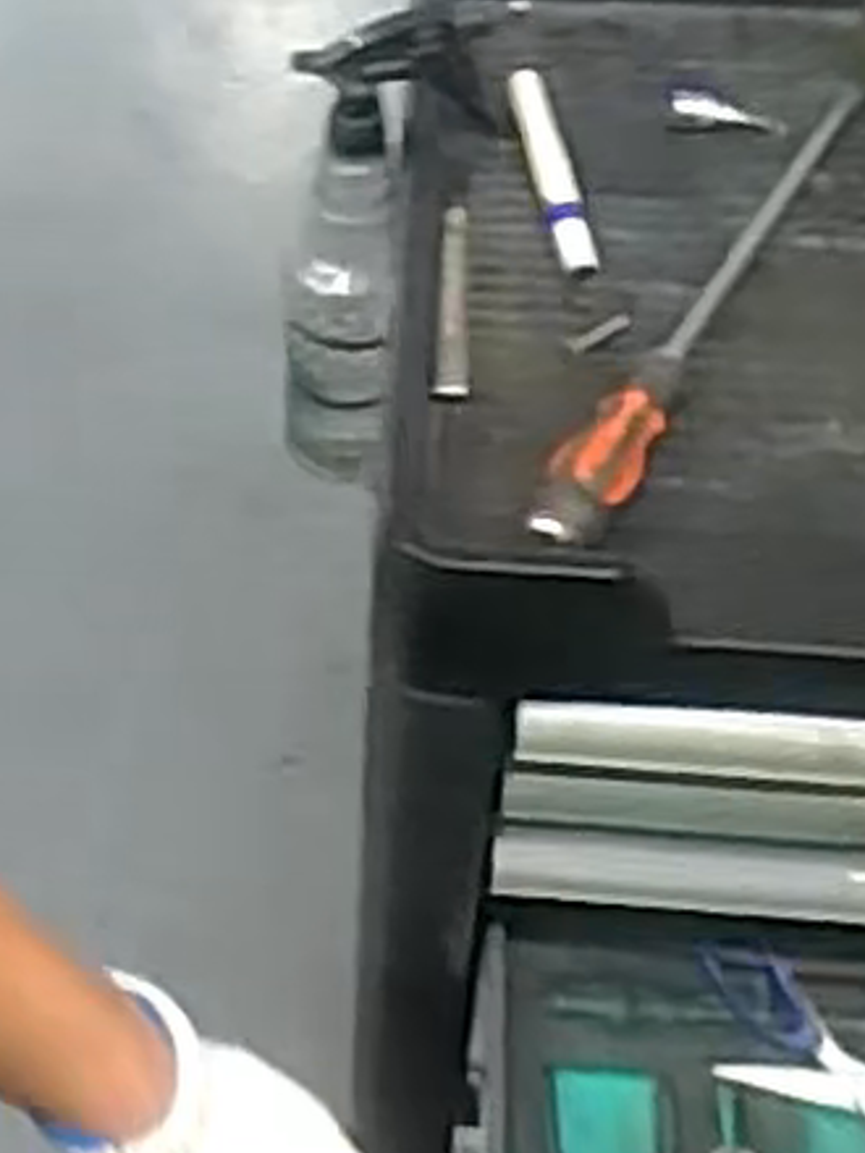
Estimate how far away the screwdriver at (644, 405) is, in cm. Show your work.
Edges: (864, 99), (527, 528)
Actual span across the line of sight ≈ 24.3 cm
Span in pixels = √((864 − 527)² + (528 − 99)²) = 546 px
Focal length ≈ 1860 px
Distance from the camera = focal length × actual span / span in pixels = 1860 × 24.3 / 546 = 82.8 cm
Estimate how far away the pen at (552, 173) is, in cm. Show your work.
Edges: (517, 67), (585, 278)
Actual span across the line of sight ≈ 10.5 cm
Span in pixels = √((585 − 517)² + (278 − 67)²) = 222 px
Distance from the camera = focal length × actual span / span in pixels = 1860 × 10.5 / 222 = 88.0 cm
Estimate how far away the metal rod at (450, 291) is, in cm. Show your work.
Edges: (450, 205), (450, 401)
Actual span across the line of sight ≈ 9.0 cm
Span in pixels = 401 − 205 = 196 px
Distance from the camera = focal length × actual span / span in pixels = 1860 × 9.0 / 196 = 85.4 cm
